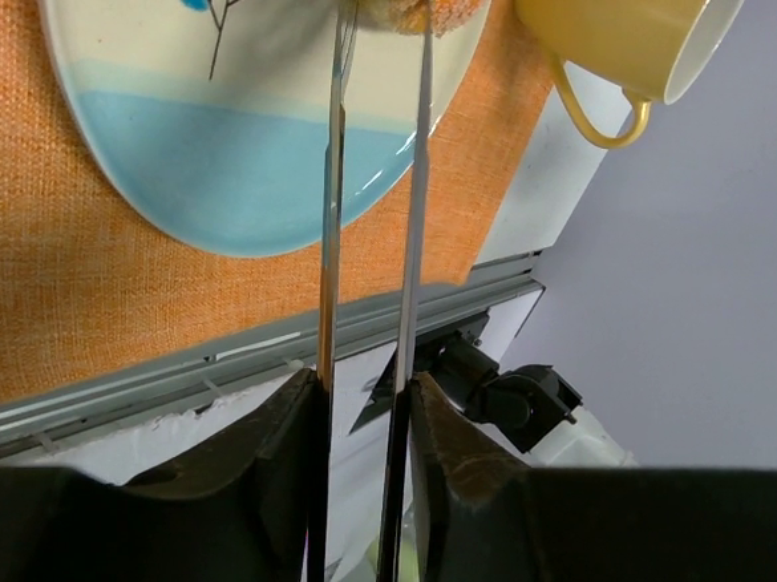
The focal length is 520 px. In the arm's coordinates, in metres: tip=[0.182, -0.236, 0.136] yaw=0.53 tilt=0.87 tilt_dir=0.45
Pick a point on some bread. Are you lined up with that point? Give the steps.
Bread: pixel (407, 20)
Going straight down, the gripper lands at: (158, 225)
Error right in the picture ≈ 0.112 m
Error up in the picture ≈ 0.039 m
Picture right, in the arm's axes = (cos(yaw), sin(yaw)) = (cos(0.53), sin(0.53)) = (0.863, 0.506)
Picture up, in the arm's axes = (-sin(yaw), cos(yaw)) = (-0.506, 0.863)
Move = error right × picture right + error up × picture up = 0.112 × (0.863, 0.506) + 0.039 × (-0.506, 0.863) = (0.077, 0.090) m
Target = tip + move = (0.182, -0.236) + (0.077, 0.090) = (0.259, -0.146) m
Length of the move = √(0.077² + 0.090²) = 0.118 m
Lined up (within 0.02 m)? 0.118 ≥ 0.02, so no
